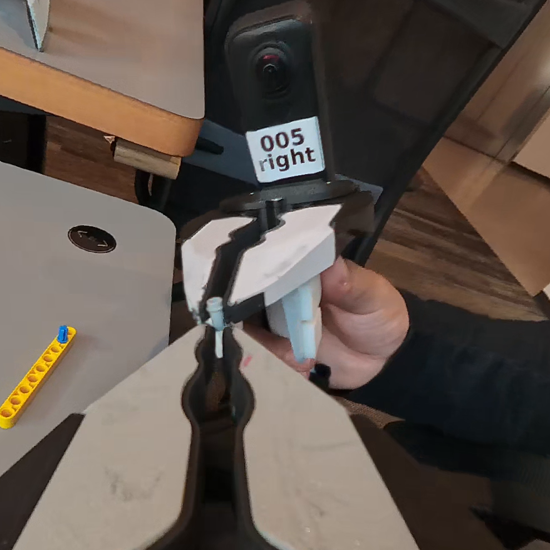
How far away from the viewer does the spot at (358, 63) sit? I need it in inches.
around 33.5 inches
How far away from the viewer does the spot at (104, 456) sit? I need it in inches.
around 3.0 inches
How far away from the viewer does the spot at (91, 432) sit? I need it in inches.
around 3.2 inches
